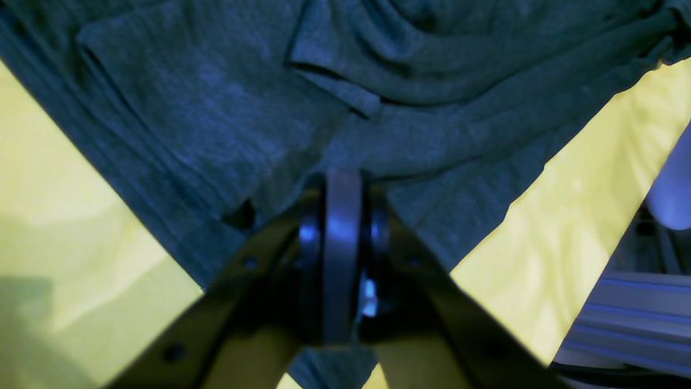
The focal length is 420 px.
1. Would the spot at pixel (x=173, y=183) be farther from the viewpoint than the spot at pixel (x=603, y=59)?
No
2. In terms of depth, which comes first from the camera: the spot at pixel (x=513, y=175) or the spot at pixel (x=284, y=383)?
The spot at pixel (x=284, y=383)
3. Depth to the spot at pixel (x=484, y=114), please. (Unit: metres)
0.224 m
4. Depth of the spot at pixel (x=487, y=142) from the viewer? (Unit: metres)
0.220 m
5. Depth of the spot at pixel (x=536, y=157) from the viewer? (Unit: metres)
0.252 m
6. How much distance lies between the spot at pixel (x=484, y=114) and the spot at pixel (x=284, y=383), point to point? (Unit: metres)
0.165 m
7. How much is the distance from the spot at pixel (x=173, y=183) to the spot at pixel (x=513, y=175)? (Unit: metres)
0.181 m
